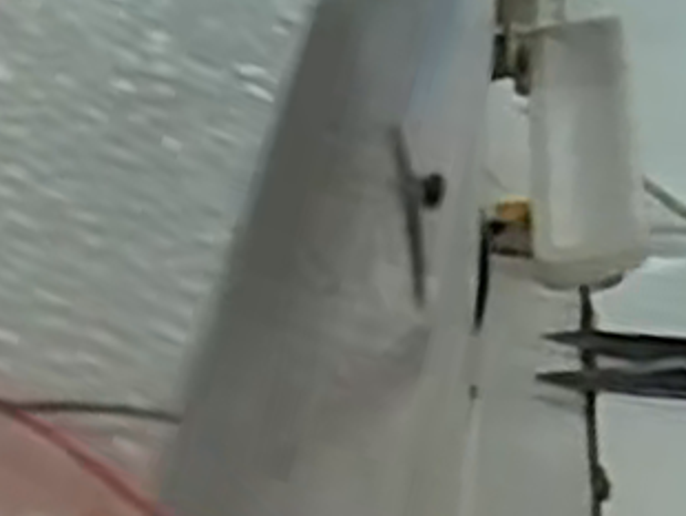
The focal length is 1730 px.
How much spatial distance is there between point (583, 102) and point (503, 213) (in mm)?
67

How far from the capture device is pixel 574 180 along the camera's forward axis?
438 mm

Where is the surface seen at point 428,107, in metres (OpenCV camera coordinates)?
(0.022, -0.040, 0.461)

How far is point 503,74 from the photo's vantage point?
0.460 metres

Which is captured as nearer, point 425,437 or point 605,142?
point 425,437

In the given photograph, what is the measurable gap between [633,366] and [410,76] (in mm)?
93

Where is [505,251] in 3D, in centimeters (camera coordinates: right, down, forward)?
(4.6, -0.2, 48.9)

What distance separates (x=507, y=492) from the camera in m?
0.392

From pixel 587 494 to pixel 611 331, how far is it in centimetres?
6.0

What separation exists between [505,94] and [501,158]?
0.034 m

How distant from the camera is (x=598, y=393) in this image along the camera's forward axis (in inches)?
17.02

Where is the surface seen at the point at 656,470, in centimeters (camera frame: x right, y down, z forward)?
(7.4, 5.0, 40.9)

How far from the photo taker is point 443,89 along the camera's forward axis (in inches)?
17.87

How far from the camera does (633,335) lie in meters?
0.447

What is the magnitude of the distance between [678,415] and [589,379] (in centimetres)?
2.4

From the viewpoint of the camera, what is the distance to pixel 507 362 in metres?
0.436

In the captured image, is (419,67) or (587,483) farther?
(419,67)

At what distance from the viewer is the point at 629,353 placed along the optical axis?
17.53 inches

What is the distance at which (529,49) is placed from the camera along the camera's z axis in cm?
45.5

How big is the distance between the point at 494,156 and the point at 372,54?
0.059 meters
